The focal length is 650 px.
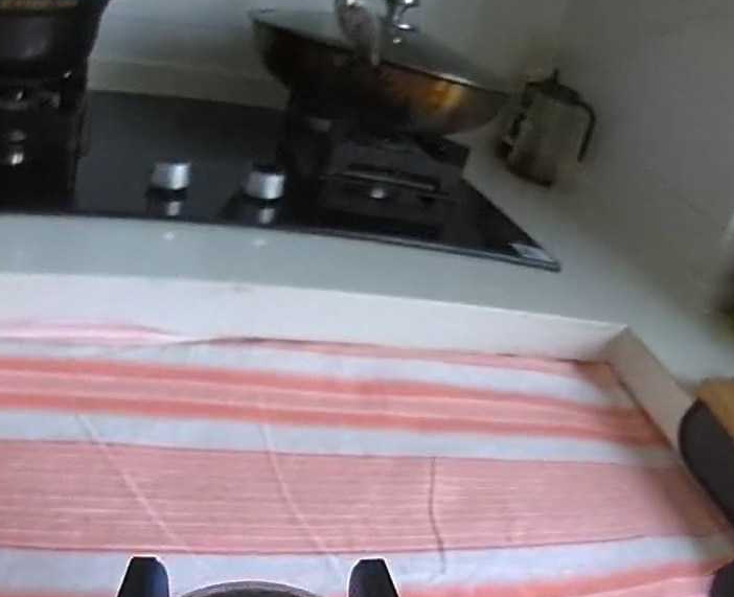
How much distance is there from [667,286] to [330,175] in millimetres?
462

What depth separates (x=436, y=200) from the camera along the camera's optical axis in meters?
0.740

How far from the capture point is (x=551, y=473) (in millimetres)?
468

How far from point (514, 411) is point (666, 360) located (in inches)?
7.61

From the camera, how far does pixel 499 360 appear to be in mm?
583

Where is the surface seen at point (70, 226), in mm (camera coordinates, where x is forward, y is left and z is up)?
(466, 227, 63)

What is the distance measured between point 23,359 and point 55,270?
65mm

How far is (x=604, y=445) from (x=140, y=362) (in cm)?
38.8

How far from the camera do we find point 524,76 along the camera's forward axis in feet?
3.524

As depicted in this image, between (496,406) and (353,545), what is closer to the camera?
(353,545)

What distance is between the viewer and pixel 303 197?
2.079ft

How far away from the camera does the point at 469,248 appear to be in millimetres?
655

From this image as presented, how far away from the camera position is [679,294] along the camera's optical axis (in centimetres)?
79.5

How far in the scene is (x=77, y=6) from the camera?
0.539m

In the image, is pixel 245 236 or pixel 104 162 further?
pixel 104 162

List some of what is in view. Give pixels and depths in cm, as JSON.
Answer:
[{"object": "lidded wok", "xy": [386, 66], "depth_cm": 59.4}, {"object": "gas hob", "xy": [177, 171], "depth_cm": 54.0}, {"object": "red-lidded black pot", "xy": [14, 9], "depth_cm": 49.0}]

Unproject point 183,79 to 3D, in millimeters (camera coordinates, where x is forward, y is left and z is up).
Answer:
(900, 258, 334)

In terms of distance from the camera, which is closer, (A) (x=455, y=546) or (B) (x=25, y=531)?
(B) (x=25, y=531)
